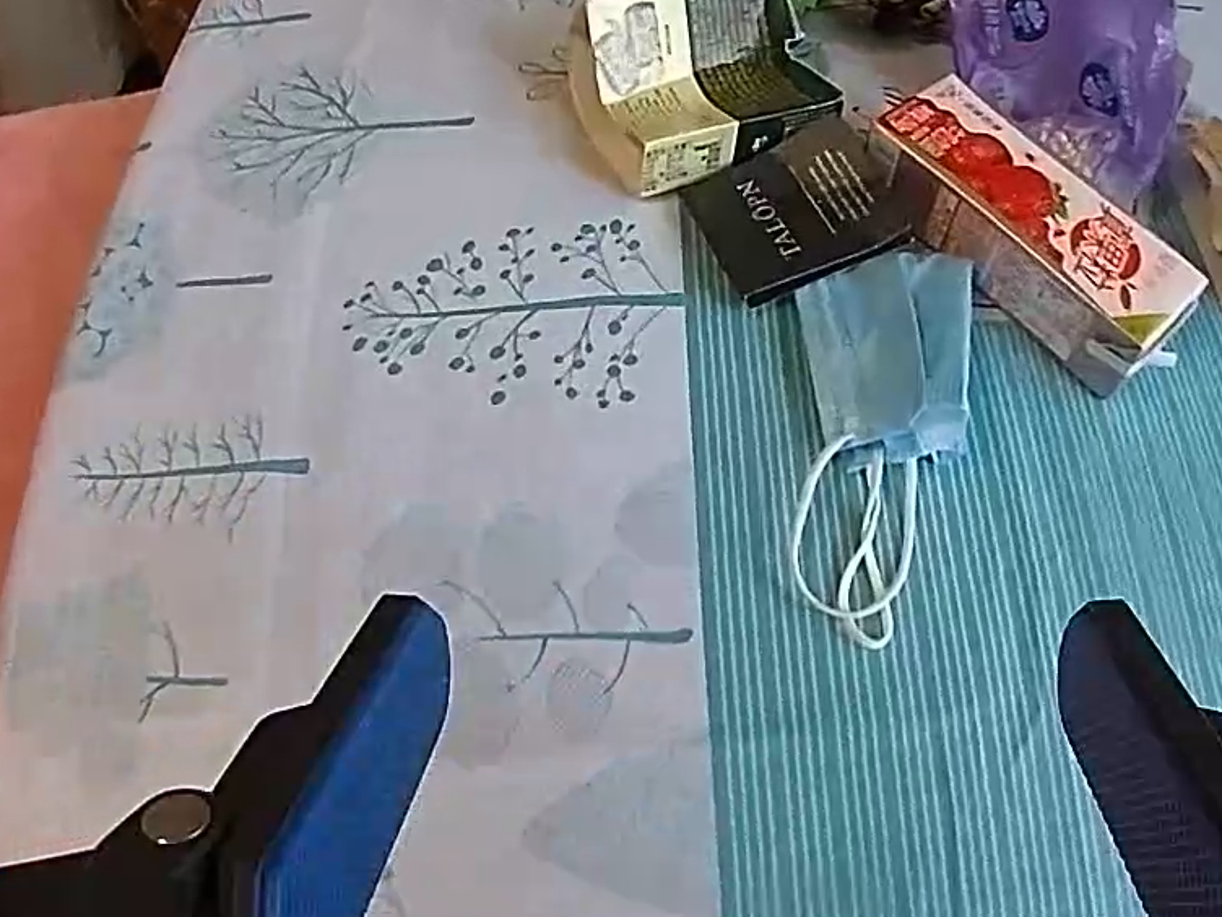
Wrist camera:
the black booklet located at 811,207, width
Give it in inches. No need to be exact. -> Best guess: 3 in.
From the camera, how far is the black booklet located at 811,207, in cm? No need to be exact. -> Around 39 cm.
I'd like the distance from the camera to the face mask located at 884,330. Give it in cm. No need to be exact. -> Somewhere near 36 cm.
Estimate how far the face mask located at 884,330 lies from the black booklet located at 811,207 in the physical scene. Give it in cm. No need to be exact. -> It comes to 6 cm.
